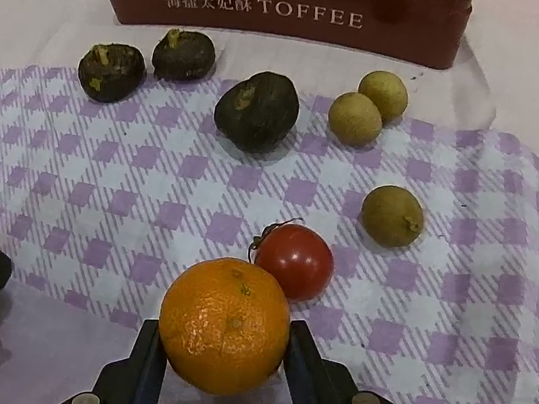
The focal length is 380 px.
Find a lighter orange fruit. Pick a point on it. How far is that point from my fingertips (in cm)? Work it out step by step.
Where the fingertips would meet: at (226, 337), depth ≈ 12.9 cm
Lighter orange fruit: at (224, 319), depth ≈ 10.1 cm
Forward = object depth - fingertip depth = 10.1 - 12.9 = -2.8 cm
Right of the fingertips ≈ -0.1 cm
Down from the fingertips ≈ -1.3 cm
Straight-line distance = sqrt(forward^2 + right^2 + down^2) = sqrt((-2.8)^2 + (-0.1)^2 + (-1.3)^2) = 3.1 cm
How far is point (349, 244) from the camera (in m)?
0.148
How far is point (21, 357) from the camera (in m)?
0.148
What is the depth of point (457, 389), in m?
0.115
